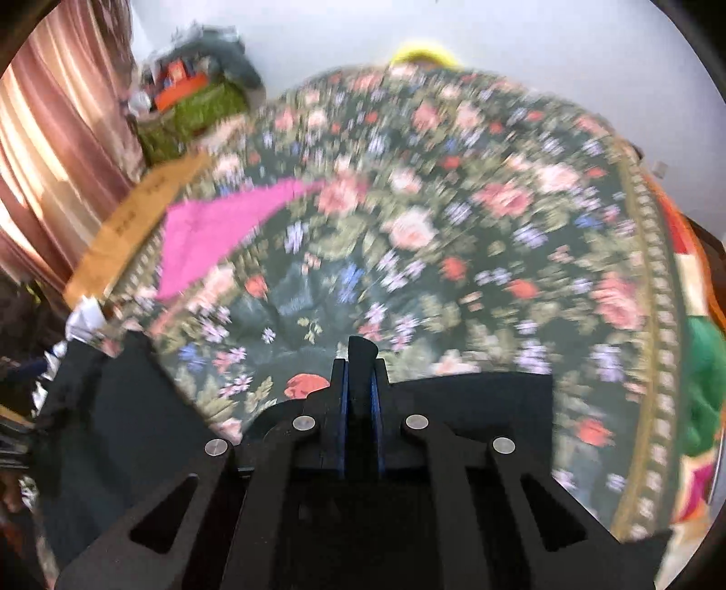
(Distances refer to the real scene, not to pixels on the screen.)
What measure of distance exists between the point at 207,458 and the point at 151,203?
719 millimetres

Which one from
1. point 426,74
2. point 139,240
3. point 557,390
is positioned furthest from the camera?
point 139,240

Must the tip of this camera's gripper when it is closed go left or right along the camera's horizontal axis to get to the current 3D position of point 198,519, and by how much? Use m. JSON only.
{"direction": "left", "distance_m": 0.034}

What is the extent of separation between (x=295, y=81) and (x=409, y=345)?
1534 mm

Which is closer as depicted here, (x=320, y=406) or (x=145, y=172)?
(x=320, y=406)

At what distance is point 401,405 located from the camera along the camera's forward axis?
0.291 feet

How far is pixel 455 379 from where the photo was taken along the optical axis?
0.511 feet

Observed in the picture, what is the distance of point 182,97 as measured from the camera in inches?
34.55

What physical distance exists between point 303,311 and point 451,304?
0.10m

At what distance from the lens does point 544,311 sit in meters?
0.18

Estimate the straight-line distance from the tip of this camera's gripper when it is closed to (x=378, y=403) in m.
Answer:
0.04

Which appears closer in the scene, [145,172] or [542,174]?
[542,174]

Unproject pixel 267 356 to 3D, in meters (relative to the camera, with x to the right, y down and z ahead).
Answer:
(-0.063, 0.040, 0.195)

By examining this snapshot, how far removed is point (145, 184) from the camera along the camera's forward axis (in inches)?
24.28

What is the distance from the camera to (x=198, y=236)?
0.35 m

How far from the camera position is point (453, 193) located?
25.7cm

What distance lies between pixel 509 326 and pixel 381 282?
10.1 centimetres

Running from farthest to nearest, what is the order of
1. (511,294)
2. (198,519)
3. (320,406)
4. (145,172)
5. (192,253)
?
(145,172) → (192,253) → (511,294) → (320,406) → (198,519)

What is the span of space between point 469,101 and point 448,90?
0.05 meters

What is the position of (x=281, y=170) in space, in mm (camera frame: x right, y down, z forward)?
(-118, -213, 409)

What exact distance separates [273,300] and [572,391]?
223 mm

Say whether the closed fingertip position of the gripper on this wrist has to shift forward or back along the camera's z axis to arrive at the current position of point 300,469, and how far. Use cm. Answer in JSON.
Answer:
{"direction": "back", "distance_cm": 6.6}

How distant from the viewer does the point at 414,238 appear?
0.710ft

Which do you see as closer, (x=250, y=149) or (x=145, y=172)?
(x=250, y=149)

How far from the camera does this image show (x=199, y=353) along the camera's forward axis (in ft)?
0.64

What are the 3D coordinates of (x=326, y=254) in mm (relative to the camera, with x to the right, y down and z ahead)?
(-21, -36, 211)

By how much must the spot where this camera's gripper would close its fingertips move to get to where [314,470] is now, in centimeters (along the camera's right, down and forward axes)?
(-1.2, 0.8, -6.5)
